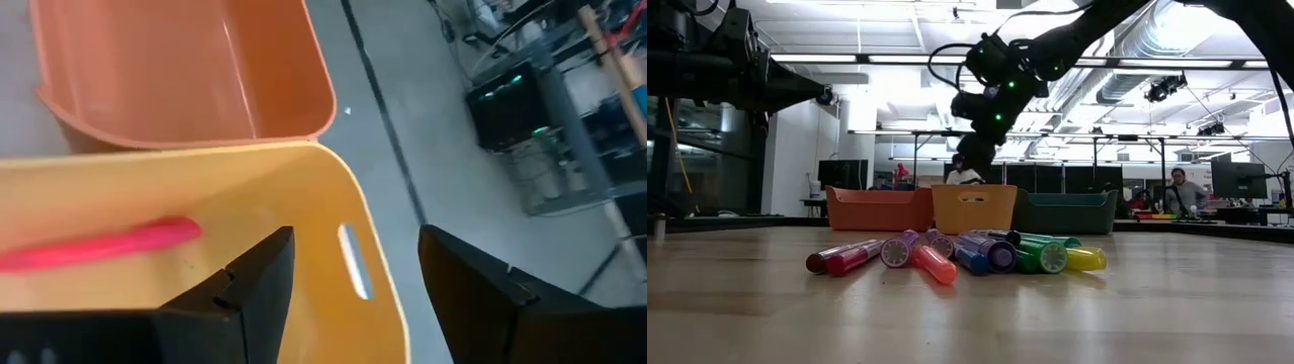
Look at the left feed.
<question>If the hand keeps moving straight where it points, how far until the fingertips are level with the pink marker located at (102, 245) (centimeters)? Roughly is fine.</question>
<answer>5 cm</answer>
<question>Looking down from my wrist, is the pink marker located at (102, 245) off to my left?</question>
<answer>yes</answer>
